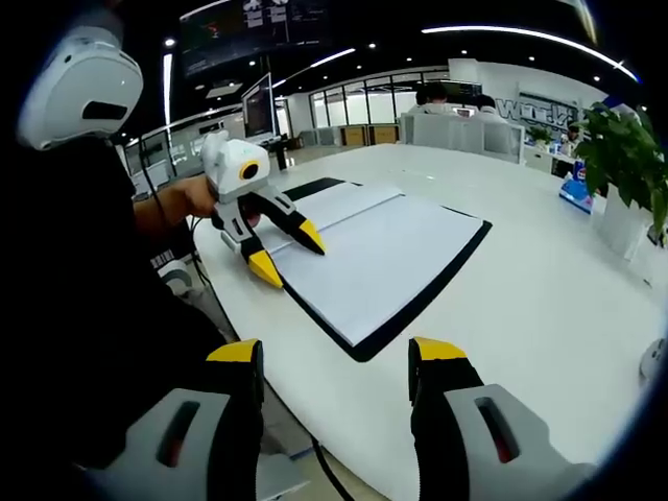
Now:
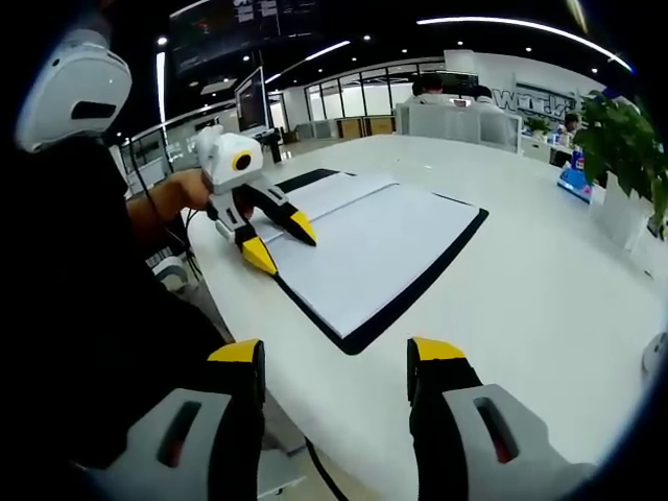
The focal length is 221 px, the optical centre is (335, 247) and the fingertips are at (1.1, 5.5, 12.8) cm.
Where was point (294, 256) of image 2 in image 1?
[303, 265]
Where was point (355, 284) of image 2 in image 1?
[364, 293]
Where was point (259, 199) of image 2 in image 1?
[266, 207]
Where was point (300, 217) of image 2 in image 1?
[308, 226]
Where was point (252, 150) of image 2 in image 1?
[259, 159]
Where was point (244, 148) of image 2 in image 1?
[252, 157]
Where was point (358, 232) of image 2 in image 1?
[366, 242]
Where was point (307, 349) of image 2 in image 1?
[317, 356]
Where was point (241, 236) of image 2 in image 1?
[247, 248]
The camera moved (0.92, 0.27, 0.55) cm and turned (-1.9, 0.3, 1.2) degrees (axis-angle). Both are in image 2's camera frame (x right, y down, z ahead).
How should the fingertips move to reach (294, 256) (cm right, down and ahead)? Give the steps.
Match in image 1: (303, 265)
Lens distortion: small
Without the rotation = (303, 265) rotated by (1.9, -0.3, -1.2) degrees = (302, 258)
Disparity in x = 302 − 294 = 8 px, too small to triangulate
Estimated depth ≈ 27.0 cm
Right of the camera = (x − centre x) × depth ÷ focal length = (294 − 335) × 27.0 ÷ 221 = -5.0 cm
Down from the camera = (y − centre y) × depth ÷ focal length = (256 − 247) × 27.0 ÷ 221 = 1.1 cm
Offset = (right, down, depth) − fingertips = (-5.0, 1.1, 27.0) − (1.1, 5.5, 12.8) = (-6.1, -4.4, 14.2) cm
Between the fingers? no
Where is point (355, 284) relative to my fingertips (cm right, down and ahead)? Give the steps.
Match in image 1: (364, 293)
Lens distortion: small
Without the rotation = (364, 293) rotated by (1.9, -0.3, -1.2) degrees = (364, 285)
Disparity in x = 364 − 355 = 9 px, too small to triangulate
Estimated depth ≈ 21.6 cm
Right of the camera = (x − centre x) × depth ÷ focal length = (355 − 335) × 21.6 ÷ 221 = 2.0 cm
Down from the camera = (y − centre y) × depth ÷ focal length = (284 − 247) × 21.6 ÷ 221 = 3.6 cm
Offset = (right, down, depth) − fingertips = (2.0, 3.6, 21.6) − (1.1, 5.5, 12.8) = (0.9, -1.9, 8.8) cm
Between the fingers? no
